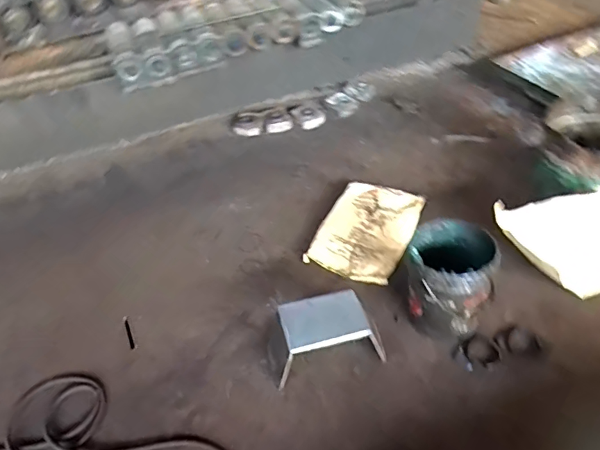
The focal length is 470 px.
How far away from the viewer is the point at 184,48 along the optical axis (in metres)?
2.523

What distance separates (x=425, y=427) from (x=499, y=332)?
46.4cm

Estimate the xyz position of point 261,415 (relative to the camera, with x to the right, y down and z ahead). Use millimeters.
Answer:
(-132, 653, 1598)

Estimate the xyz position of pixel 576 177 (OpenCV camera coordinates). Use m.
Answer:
(1.123, -0.194, 1.899)

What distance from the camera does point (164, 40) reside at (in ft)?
8.676

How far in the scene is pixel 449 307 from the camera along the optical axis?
1.590m

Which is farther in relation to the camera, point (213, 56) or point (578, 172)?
point (213, 56)

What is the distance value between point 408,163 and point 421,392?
48.55 inches

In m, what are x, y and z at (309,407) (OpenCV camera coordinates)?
(0.033, 0.632, 1.618)

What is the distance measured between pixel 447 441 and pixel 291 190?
1.358 metres

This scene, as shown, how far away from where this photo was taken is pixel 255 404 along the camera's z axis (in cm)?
162.2

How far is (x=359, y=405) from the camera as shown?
1.624 meters

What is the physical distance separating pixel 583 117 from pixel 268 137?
165.1 centimetres

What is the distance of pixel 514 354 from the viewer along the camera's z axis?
1.669m

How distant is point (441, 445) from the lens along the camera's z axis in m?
1.485

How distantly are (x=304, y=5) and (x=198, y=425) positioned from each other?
228.3 centimetres

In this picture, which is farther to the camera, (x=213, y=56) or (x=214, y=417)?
(x=213, y=56)

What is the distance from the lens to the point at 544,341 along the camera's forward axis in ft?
5.508

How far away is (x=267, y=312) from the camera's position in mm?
1878

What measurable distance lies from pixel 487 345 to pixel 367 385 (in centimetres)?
46.2

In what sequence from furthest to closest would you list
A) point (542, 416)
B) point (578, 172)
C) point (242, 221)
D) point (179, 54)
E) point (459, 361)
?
1. point (179, 54)
2. point (242, 221)
3. point (578, 172)
4. point (459, 361)
5. point (542, 416)

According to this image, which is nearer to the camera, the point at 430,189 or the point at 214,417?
the point at 214,417

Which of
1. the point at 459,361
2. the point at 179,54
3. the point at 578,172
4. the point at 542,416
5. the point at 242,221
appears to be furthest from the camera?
the point at 179,54
